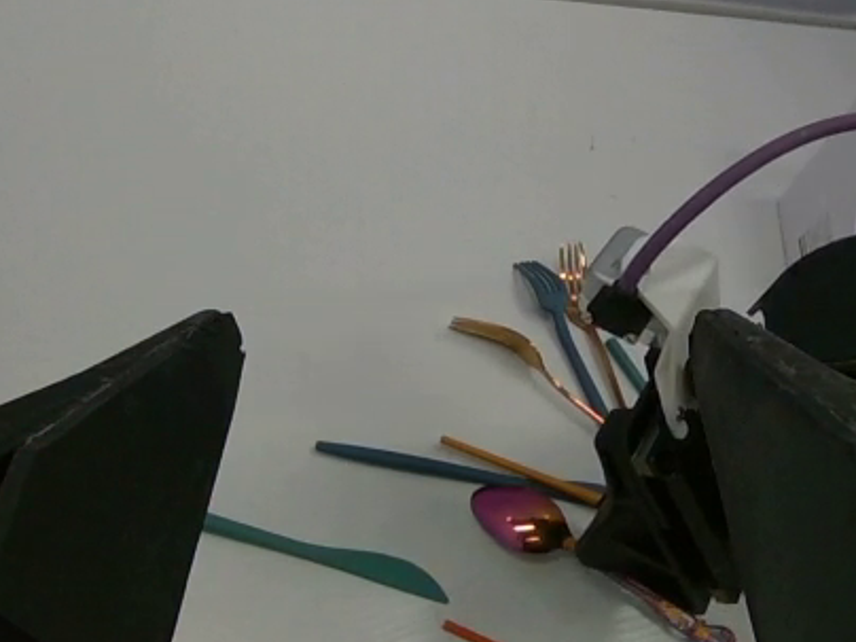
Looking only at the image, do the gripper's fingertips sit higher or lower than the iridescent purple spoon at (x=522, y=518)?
Higher
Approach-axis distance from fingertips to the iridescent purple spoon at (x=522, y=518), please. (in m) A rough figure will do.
Roughly 0.08 metres
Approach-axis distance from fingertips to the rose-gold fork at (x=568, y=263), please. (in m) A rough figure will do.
Roughly 0.26 metres
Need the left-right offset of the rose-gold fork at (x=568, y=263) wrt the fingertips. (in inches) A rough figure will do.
Right: 2 inches
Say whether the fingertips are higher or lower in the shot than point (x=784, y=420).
Higher
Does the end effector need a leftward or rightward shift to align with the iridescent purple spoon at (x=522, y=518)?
Right
